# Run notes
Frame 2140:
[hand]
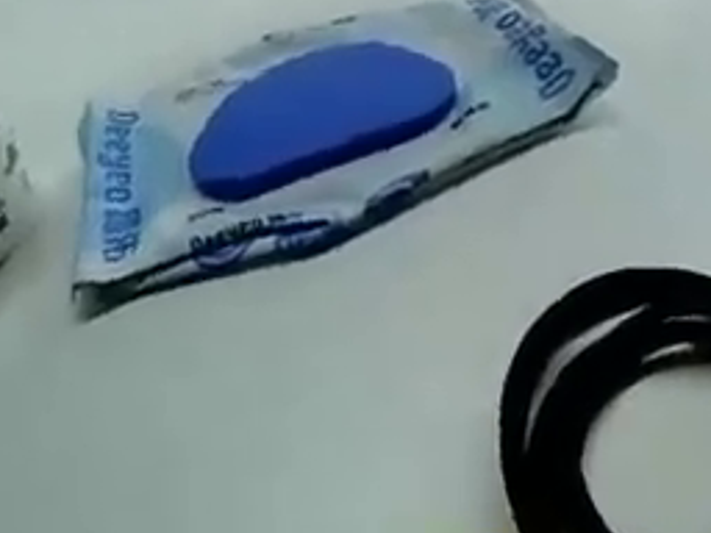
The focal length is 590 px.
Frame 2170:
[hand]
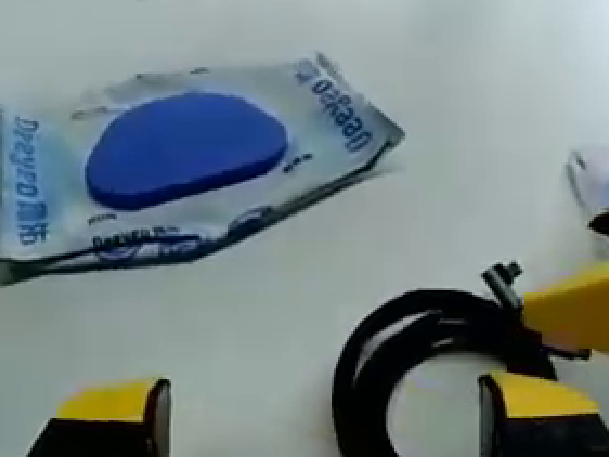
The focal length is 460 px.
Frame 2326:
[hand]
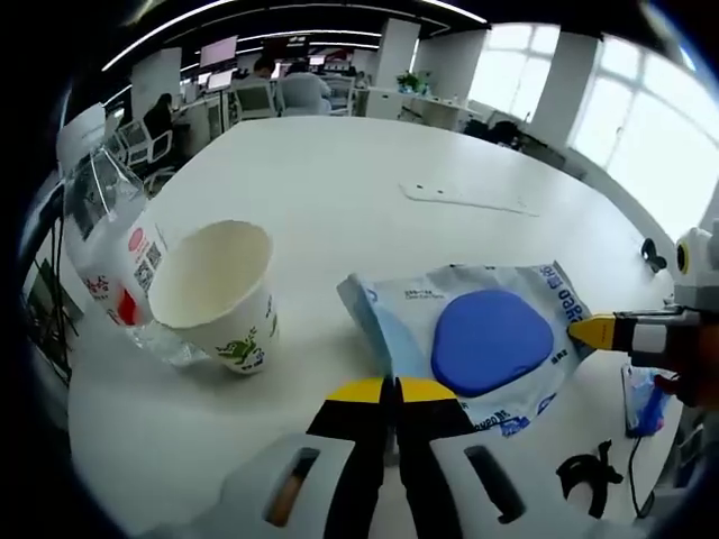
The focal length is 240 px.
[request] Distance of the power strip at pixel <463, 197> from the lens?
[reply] 36.5 cm
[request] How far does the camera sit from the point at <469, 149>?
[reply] 62.2 cm
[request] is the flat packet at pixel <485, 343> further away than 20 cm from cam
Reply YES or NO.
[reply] NO
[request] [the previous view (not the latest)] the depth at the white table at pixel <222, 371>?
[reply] 17.6 cm
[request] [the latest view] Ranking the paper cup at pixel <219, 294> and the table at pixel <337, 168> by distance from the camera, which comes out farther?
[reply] The table
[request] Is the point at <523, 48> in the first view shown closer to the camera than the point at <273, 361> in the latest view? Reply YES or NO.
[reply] NO
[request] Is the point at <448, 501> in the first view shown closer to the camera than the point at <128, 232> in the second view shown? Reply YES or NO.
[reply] YES
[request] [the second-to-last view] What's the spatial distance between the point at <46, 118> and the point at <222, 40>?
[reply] 15.5 cm
